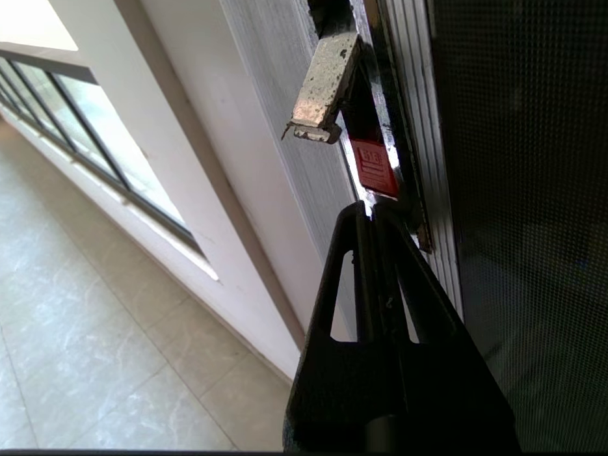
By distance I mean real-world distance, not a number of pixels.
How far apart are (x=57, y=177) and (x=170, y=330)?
272.7 cm

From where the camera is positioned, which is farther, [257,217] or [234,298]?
[234,298]

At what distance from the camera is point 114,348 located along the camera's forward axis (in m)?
2.09

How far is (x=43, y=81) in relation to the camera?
6.943 feet

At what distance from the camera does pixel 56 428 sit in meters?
1.84

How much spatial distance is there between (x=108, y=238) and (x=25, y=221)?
3.652ft

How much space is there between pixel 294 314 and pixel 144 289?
154.0 centimetres

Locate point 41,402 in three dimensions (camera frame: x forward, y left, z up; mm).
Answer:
(1978, 1169, -781)

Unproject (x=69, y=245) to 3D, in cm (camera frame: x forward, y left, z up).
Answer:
(297.5, 157.8, -11.7)

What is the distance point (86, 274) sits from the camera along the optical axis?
265.2 cm

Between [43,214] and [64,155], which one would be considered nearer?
[64,155]

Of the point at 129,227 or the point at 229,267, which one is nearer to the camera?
the point at 229,267

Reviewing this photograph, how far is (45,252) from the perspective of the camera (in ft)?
9.89

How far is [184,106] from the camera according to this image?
2.474 ft

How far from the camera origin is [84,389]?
195.0 centimetres

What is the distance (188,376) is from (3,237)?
8.181 feet

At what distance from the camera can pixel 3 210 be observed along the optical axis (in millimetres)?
3831
